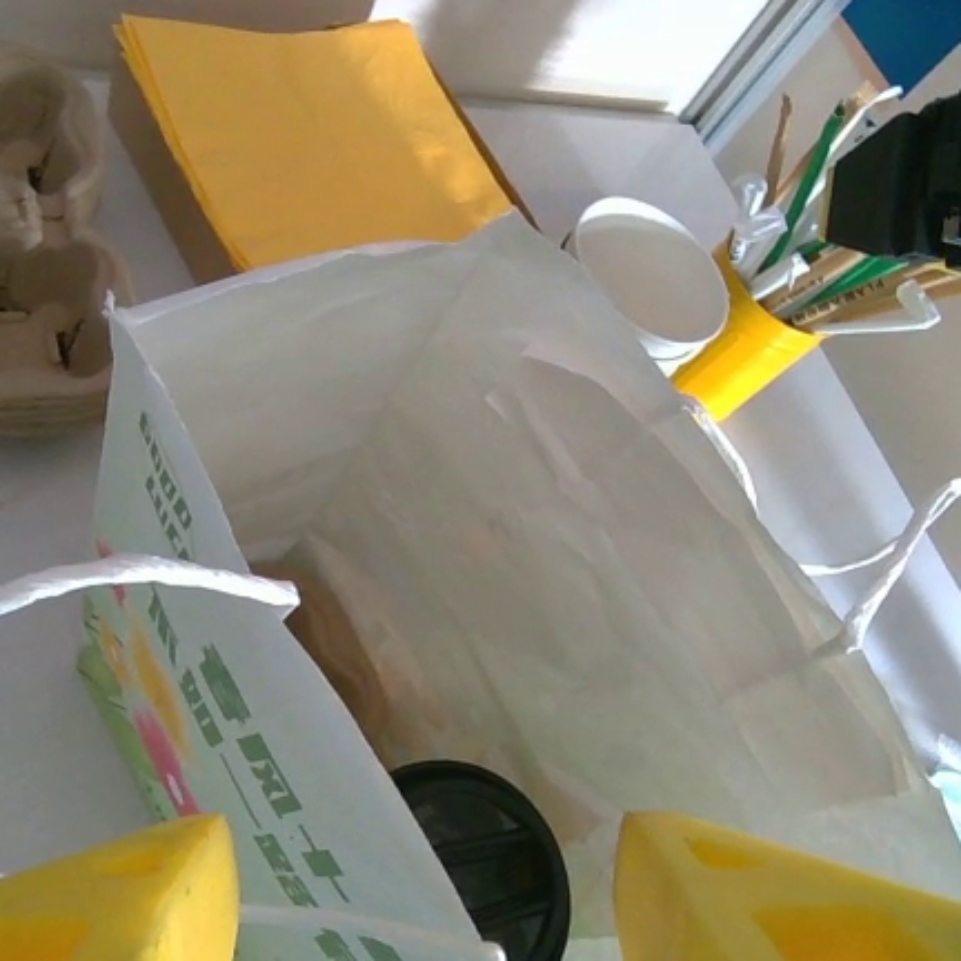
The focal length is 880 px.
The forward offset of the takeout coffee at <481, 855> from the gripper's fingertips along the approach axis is 5.9in.
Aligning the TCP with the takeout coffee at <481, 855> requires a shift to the right.
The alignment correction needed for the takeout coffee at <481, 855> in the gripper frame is 0.8in to the right and 6.1in down.
